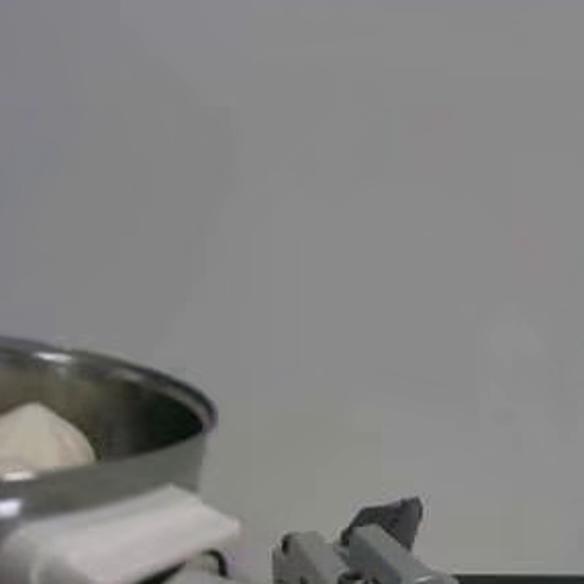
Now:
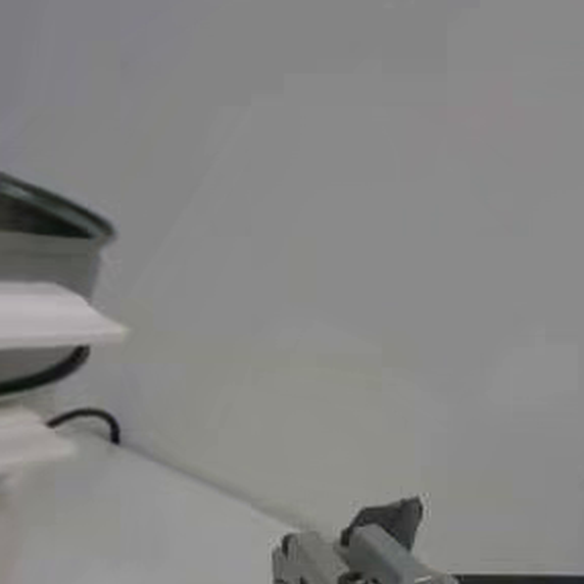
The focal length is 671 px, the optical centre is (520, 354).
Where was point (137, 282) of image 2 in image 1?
[235, 419]
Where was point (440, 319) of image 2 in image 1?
[523, 425]
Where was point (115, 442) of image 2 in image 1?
[223, 575]
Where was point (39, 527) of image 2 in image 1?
out of view
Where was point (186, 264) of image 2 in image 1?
[277, 397]
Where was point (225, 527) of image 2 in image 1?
out of view
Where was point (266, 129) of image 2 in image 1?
[336, 262]
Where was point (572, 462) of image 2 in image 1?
out of view
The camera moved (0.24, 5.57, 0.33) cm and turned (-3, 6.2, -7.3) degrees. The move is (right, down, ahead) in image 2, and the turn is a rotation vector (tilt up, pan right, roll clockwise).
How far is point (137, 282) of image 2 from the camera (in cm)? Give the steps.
In image 1: (235, 419)
Lens distortion: small
With the camera's turn undone = (235, 419) rotated by (3, -6.2, 7.3) degrees = (142, 343)
Disparity in y = 343 − 282 = 61 px
Pixels from centre = 343 − 354 = -11 px
Depth = (focal length × move down − pixels from centre × move ahead) ÷ disparity = (671 × 5.57 − (-11) × 0.33) ÷ 61 = (3737.47 − (-3.63)) ÷ 61 = 3741.1 ÷ 61 = 61.3 cm
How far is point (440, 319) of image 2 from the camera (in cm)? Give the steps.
In image 1: (523, 425)
Lens distortion: small
With the camera's turn undone = (523, 425) rotated by (3, -6.2, 7.3) degrees = (444, 385)
Disparity in y = 385 − 319 = 66 px
Pixels from centre = 385 − 354 = 31 px
Depth = (focal length × move down − pixels from centre × move ahead) ÷ disparity = (671 × 5.57 − 31 × 0.33) ÷ 66 = (3737.47 − 10.23) ÷ 66 = 3727.24 ÷ 66 = 56.5 cm
